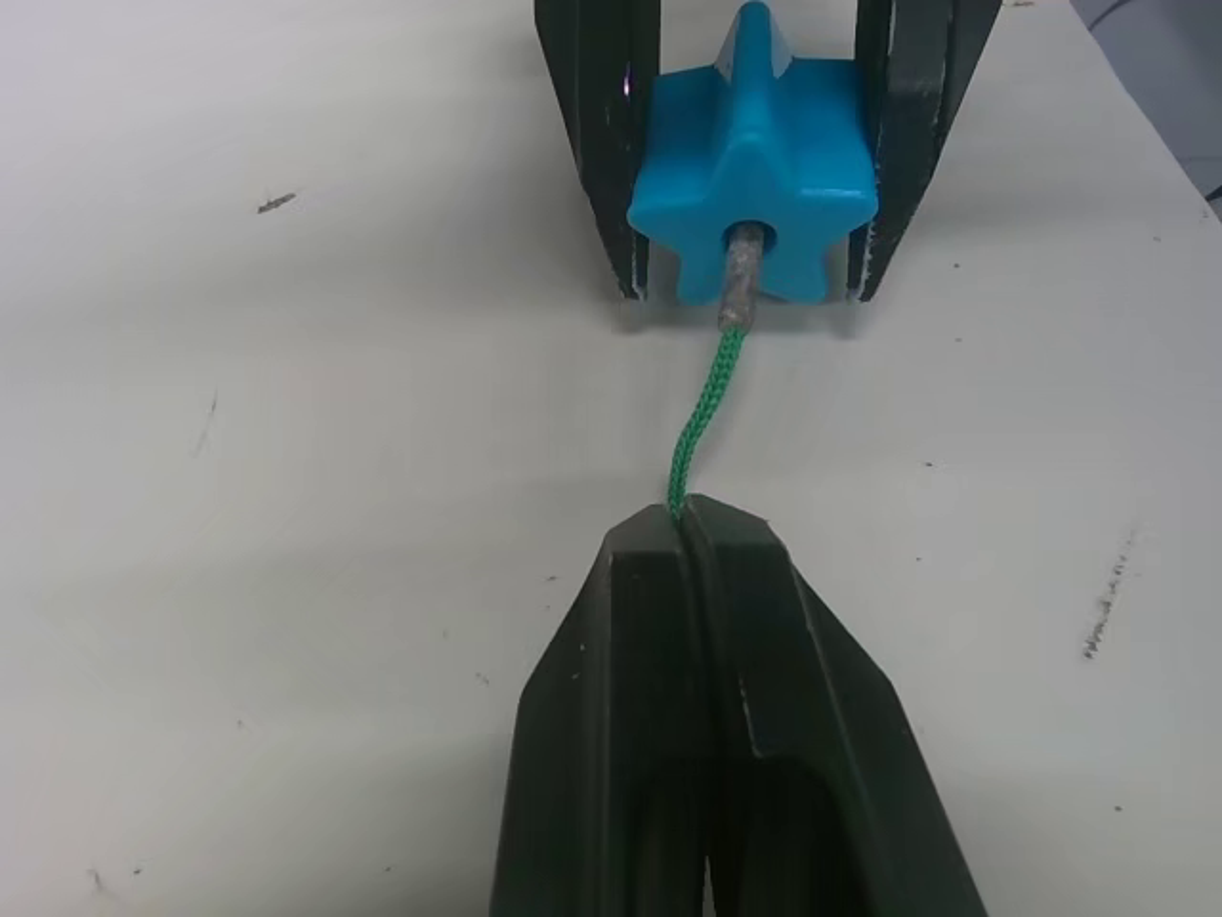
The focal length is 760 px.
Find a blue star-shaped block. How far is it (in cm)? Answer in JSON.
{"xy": [757, 134], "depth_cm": 9.0}
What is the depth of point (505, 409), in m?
0.111
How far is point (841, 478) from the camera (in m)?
0.102
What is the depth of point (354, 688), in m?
0.093
